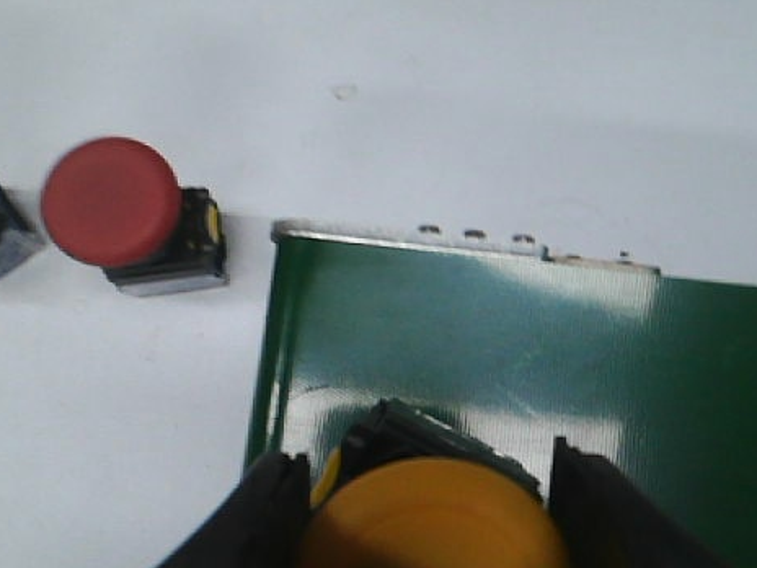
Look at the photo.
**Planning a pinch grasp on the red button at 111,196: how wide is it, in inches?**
1.5 in

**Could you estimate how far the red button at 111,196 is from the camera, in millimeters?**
225 mm

